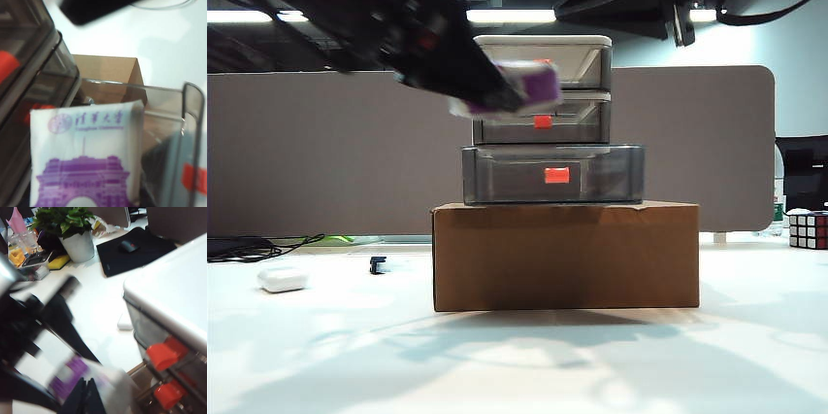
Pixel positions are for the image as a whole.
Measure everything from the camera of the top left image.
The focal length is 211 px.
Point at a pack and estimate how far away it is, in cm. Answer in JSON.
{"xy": [85, 164], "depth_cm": 8.3}
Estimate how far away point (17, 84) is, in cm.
13.0
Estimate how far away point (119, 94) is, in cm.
24.1
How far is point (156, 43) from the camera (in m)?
0.41
